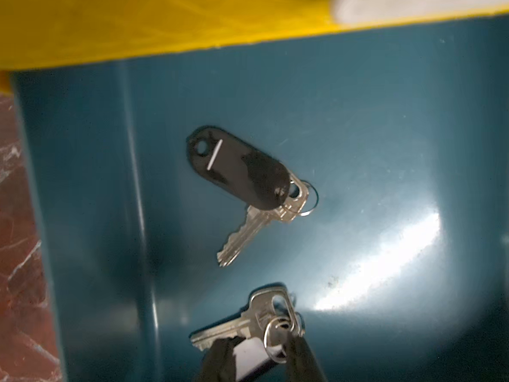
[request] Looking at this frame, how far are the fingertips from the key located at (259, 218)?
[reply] around 0.054 m
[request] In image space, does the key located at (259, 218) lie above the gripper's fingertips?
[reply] yes
